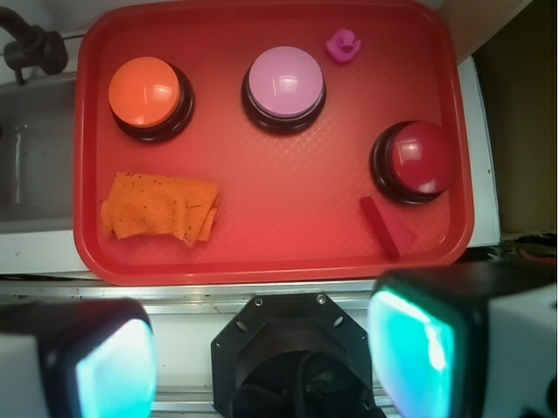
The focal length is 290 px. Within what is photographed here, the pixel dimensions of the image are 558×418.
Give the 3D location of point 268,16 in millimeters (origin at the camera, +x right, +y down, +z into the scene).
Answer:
(4, -220, 311)

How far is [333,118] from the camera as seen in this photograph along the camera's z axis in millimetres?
307

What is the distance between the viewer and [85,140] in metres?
0.285

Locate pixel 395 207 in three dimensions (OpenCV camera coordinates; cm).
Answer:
(13.6, -0.6, 29.8)

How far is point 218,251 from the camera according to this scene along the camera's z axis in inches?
11.49

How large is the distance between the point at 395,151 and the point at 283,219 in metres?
0.128

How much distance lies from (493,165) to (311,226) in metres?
0.225

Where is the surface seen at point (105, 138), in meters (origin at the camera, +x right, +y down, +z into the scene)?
(-0.169, -0.080, 0.298)

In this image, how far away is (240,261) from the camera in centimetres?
29.1

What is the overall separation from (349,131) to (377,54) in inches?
3.86

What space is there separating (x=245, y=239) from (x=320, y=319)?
0.345 feet

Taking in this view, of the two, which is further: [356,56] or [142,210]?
[356,56]

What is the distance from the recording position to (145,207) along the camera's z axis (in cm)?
25.5

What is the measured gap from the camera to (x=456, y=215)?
0.956 feet

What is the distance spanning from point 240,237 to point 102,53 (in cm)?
25.7

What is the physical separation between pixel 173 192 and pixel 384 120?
23.4cm

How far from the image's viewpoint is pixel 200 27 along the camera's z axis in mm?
310

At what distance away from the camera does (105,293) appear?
0.934 feet

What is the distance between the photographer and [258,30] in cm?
31.2
